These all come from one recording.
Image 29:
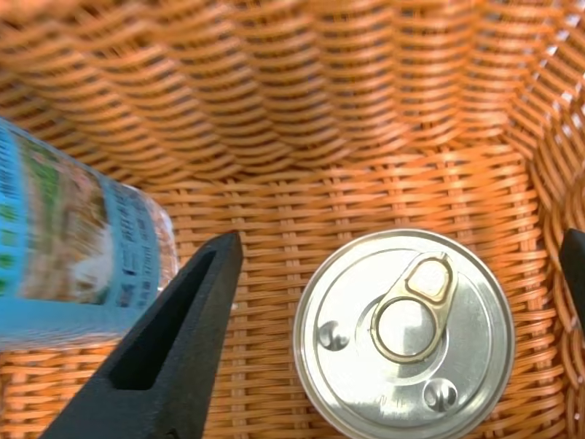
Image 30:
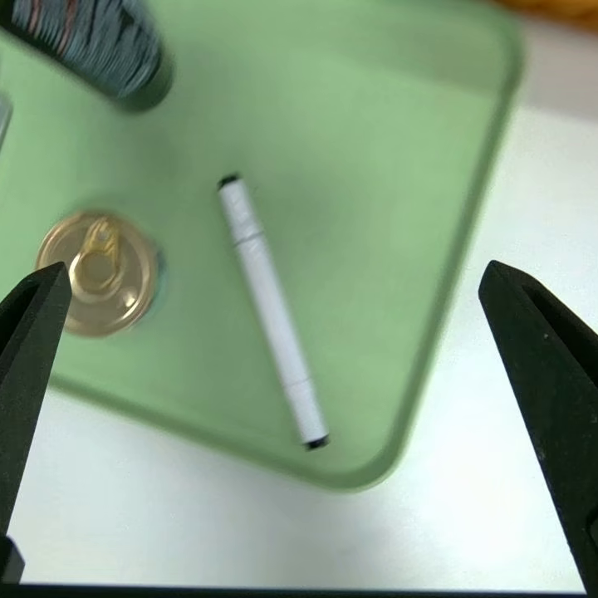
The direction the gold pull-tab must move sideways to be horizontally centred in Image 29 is left.
